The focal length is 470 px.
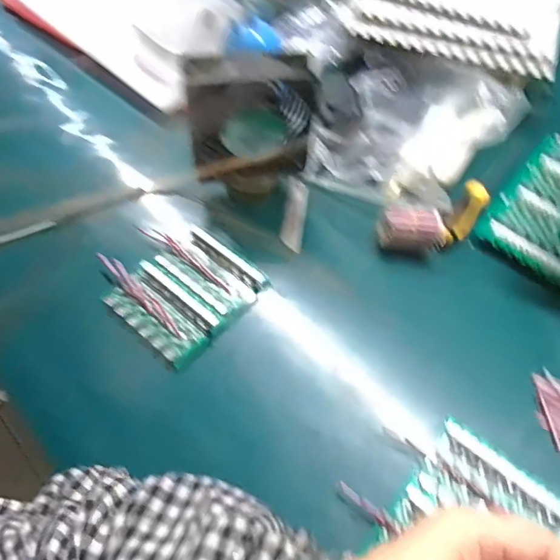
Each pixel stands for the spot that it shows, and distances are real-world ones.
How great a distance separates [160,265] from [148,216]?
0.064 m

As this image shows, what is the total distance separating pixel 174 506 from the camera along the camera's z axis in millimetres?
284

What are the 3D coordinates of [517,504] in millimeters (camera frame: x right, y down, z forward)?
(181, 171, 356)

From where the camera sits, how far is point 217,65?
40.9cm

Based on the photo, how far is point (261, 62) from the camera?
0.418 m

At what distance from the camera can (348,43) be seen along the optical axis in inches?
23.48

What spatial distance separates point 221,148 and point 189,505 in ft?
1.015

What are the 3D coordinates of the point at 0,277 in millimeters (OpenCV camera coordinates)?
(-286, -3, 480)

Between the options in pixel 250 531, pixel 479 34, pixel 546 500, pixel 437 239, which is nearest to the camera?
pixel 250 531

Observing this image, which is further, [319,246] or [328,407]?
[319,246]

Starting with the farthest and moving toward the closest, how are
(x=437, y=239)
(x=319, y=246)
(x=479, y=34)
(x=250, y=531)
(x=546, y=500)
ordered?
(x=479, y=34)
(x=319, y=246)
(x=437, y=239)
(x=546, y=500)
(x=250, y=531)

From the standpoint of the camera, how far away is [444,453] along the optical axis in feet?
1.246

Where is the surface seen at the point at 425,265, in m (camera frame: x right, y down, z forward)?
(0.151, -0.015, 0.488)

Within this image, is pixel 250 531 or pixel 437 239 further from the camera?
pixel 437 239

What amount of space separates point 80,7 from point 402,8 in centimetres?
41.9

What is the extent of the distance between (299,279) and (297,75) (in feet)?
0.643

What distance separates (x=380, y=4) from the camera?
57.9 cm

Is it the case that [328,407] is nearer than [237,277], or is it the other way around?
[328,407]

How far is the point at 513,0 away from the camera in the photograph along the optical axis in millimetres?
582

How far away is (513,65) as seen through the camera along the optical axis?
54.2cm

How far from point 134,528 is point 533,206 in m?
0.475

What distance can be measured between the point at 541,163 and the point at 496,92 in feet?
0.315

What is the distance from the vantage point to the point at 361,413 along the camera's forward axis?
39.5cm
